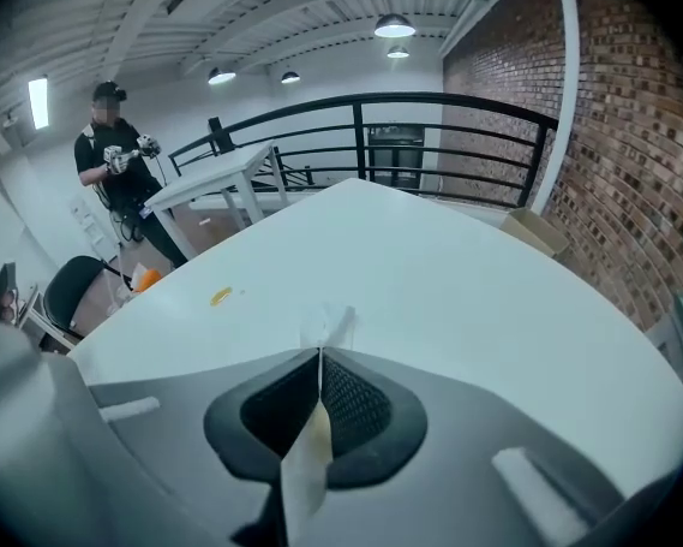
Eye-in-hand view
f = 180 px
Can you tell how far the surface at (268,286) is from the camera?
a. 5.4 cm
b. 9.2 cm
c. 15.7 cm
c
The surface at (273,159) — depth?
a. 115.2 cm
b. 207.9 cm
a
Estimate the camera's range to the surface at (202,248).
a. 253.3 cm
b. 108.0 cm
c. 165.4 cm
c
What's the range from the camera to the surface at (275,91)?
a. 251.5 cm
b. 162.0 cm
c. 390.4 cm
c
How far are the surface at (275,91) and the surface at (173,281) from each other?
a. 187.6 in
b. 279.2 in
b
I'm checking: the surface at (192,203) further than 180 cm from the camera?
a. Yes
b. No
a
